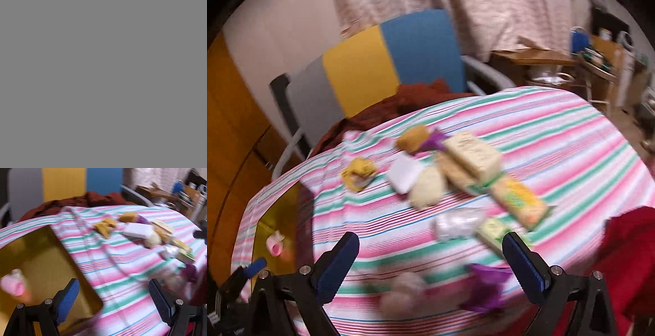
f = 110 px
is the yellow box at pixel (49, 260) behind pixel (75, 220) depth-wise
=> no
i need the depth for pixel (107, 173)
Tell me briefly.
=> 0.822 meters or so.
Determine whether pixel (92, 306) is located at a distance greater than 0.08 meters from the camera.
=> yes
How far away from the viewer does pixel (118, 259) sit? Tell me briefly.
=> 0.281 meters.
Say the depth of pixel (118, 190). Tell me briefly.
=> That's 0.959 meters.
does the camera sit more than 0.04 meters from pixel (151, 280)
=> yes
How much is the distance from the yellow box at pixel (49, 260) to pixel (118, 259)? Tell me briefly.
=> ~0.186 meters
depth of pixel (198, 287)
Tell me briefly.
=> I'd estimate 0.228 meters.
